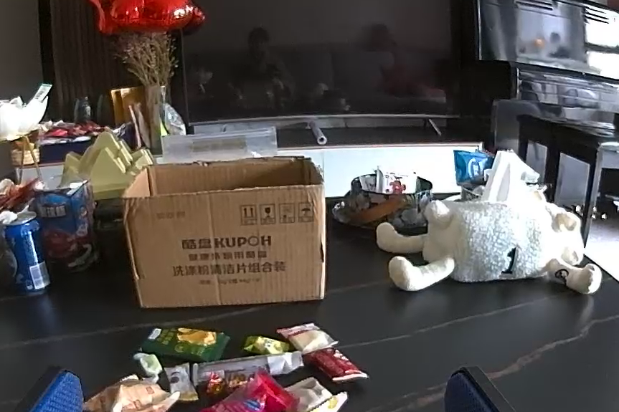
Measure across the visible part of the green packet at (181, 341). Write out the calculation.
Physical span ~ 8.7 cm
Edge pixels: (146, 336), (224, 349)
Apparent span = sqrt((224 - 146)**2 + (349 - 336)**2) = 79 px
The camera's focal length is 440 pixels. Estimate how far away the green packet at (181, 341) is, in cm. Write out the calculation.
Distance from the camera = focal length * physical span / apparent span = 440 * 8.7 / 79 = 48.5 cm
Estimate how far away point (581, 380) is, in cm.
35.0
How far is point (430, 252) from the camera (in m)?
0.603
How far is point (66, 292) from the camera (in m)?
0.592
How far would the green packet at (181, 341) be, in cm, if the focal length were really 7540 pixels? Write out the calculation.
Distance from the camera = focal length * physical span / apparent span = 7540 * 8.7 / 79 = 830.4 cm
